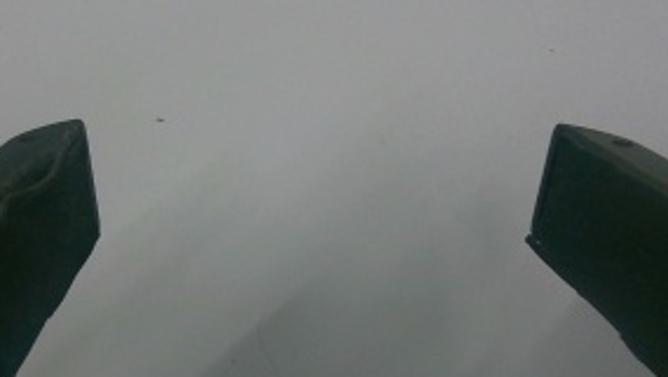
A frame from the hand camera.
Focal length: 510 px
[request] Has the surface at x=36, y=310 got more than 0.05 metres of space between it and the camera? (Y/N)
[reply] Y
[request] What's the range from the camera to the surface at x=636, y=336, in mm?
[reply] The surface at x=636, y=336 lies at roughly 81 millimetres from the camera.
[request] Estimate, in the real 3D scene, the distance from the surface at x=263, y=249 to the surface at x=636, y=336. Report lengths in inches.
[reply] Between the surface at x=263, y=249 and the surface at x=636, y=336, the distance is 3.3 inches.
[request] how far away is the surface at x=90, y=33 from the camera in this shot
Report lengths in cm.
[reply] Along the camera's viewing axis, the surface at x=90, y=33 is 19.5 centimetres out.
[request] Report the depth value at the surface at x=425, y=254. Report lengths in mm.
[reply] The depth of the surface at x=425, y=254 is 132 millimetres.
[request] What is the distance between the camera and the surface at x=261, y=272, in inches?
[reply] The z-distance from the camera to the surface at x=261, y=272 is 5.2 inches.
